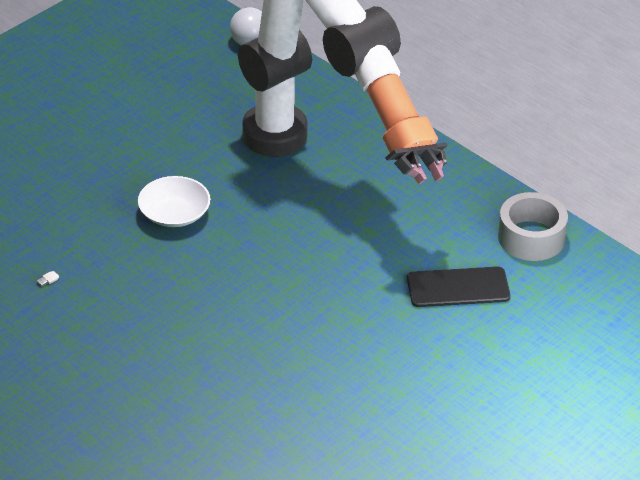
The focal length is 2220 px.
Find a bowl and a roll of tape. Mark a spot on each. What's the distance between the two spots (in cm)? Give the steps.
Bowl: pixel (174, 201), depth ≈ 343.6 cm
Roll of tape: pixel (532, 240), depth ≈ 332.8 cm
Difference across the image ≈ 54.7 cm
Depth difference = 343.6 - 332.8 = 10.8 cm
Straight-line distance = √(difference across the image² + depth difference²) = √(54.7² + 10.8²) = 55.8 cm
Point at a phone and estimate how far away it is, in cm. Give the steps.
Position in the image: (458, 286)
Opposite edges: (409, 289), (507, 283)
Span in pixels = √((507 - 409)² + (289 - 283)²) = 98 px
Real span ≈ 14.8 cm
Depth = focal length × real span / span in pixels = 2220 × 14.8 / 98 = 335.3 cm
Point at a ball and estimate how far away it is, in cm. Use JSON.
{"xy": [245, 25], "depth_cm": 368.4}
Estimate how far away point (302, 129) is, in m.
3.522
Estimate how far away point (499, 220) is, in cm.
337.4
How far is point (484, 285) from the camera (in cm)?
330.3
